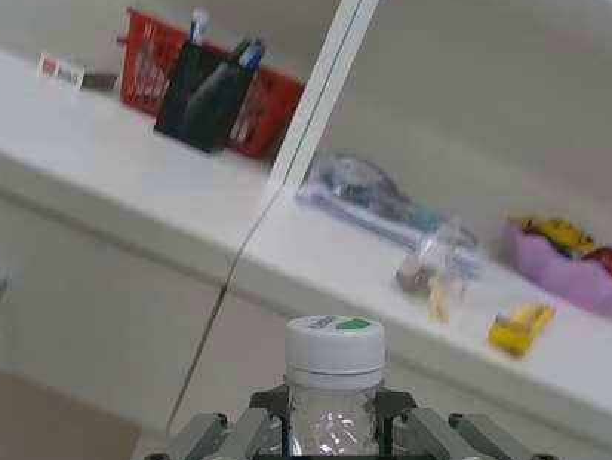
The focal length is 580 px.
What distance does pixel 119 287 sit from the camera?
1.336ft

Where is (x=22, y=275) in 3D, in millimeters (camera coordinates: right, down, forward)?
(-202, 33, 409)

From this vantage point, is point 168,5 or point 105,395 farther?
point 168,5

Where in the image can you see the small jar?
[335,376]

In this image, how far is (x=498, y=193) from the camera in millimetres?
902

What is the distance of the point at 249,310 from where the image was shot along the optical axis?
0.407 metres

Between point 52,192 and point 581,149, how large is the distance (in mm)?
764

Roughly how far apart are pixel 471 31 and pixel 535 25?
0.090 meters

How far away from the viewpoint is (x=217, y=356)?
41.8 cm

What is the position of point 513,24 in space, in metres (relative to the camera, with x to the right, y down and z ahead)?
(0.293, -0.289, 0.842)

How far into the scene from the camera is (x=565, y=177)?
2.921ft

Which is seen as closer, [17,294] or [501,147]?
[17,294]

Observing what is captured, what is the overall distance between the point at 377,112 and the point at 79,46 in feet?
1.529

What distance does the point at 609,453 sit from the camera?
0.422m

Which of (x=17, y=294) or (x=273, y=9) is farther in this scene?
(x=273, y=9)

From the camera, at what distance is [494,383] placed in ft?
1.344

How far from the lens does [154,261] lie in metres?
0.402
